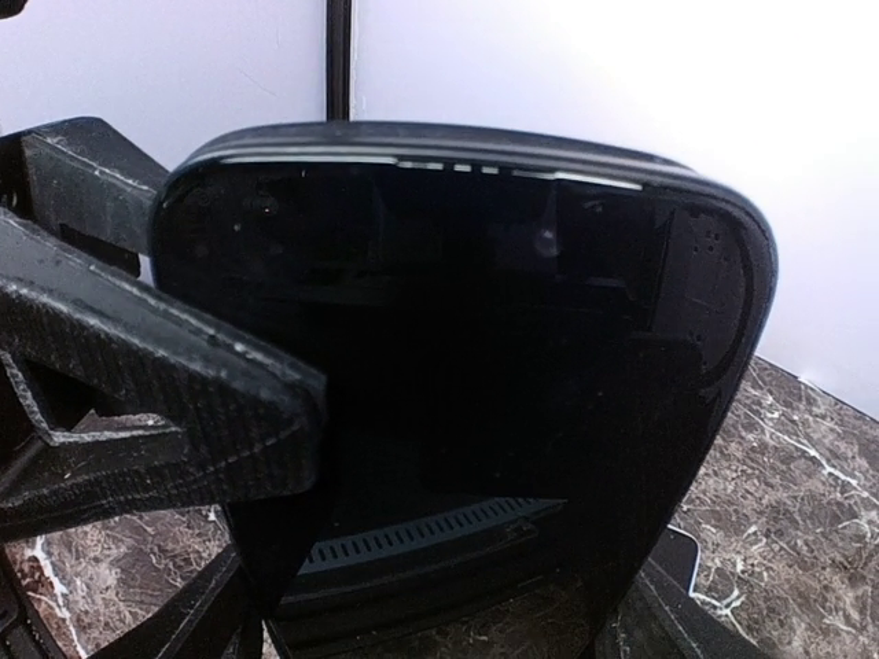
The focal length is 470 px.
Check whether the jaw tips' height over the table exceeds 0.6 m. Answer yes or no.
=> No.
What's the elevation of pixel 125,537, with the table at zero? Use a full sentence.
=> Pixel 125,537 is 0.00 m above the table.
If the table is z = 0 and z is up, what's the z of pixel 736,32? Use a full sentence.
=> Relative to the table, the height of pixel 736,32 is 0.37 m.
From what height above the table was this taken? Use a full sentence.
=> The camera is 0.34 m above the table.
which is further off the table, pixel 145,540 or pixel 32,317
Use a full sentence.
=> The one that's higher is pixel 32,317.
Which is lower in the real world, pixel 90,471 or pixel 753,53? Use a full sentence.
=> The one that's lower is pixel 90,471.
